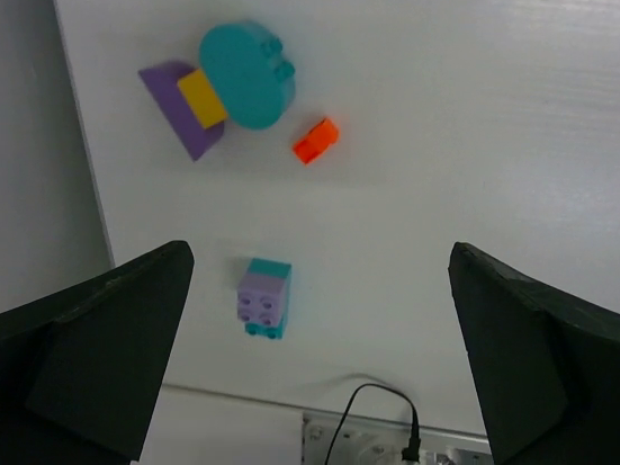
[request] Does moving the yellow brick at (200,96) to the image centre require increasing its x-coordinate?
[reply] Yes.
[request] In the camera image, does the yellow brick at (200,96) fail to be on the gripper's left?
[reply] No.
